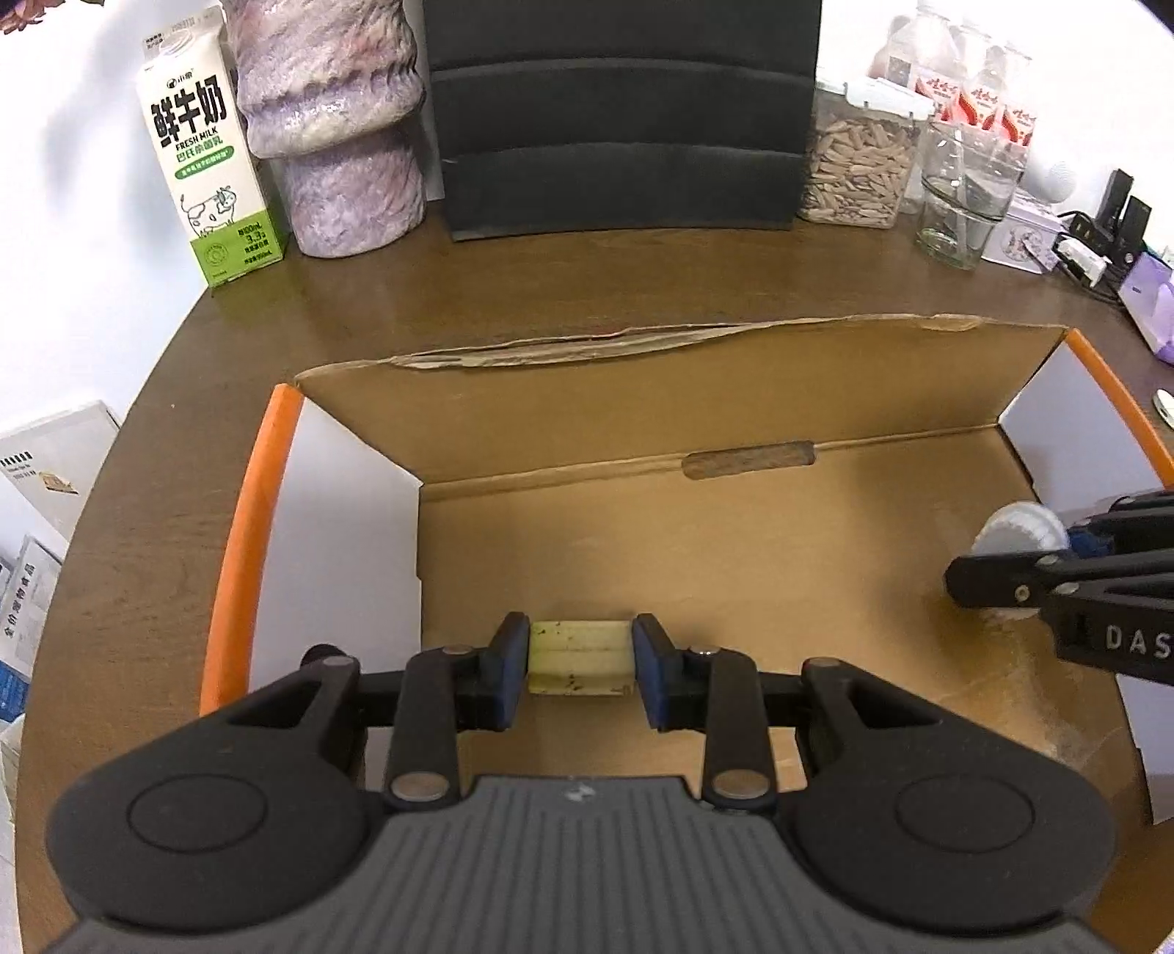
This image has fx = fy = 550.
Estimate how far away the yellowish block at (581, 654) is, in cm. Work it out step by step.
Physical span ≈ 2.2 cm
Edges: (581, 620), (581, 696)
Apparent span = 696 - 620 = 76 px
Distance from the camera = focal length · physical span / apparent span = 550 · 2.2 / 76 = 15.9 cm
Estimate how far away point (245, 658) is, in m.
0.11
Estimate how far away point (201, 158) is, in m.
0.28
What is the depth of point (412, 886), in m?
0.04
